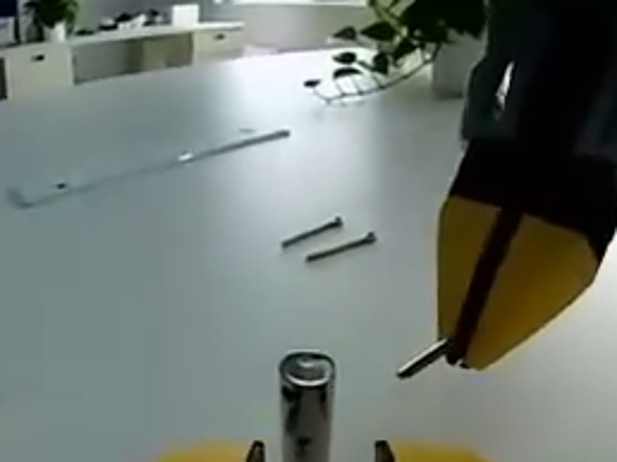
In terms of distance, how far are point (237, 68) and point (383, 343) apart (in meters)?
0.917

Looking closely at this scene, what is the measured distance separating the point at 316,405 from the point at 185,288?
16.4cm

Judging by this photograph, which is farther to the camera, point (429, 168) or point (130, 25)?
point (130, 25)

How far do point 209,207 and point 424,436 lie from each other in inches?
9.45

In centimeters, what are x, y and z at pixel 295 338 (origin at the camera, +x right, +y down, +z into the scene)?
(-0.6, 4.9, 22.9)

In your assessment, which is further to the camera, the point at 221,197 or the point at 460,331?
the point at 221,197

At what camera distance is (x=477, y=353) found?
0.133 m

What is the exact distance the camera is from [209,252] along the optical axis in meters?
0.302

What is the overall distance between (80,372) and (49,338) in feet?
0.109

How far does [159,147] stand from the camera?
0.499 meters

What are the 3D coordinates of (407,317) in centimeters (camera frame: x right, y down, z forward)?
(4.9, 4.3, 24.5)

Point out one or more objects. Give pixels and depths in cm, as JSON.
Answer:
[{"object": "short upright steel pin", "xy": [307, 415], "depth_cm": 11.8}]

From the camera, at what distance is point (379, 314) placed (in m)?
0.247

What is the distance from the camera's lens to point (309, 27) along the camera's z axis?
331.8 centimetres

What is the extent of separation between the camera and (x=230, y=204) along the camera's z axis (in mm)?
368

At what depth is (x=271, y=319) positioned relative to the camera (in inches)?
9.52

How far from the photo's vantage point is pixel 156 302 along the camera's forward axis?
251mm

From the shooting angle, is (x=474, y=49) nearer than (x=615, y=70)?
No
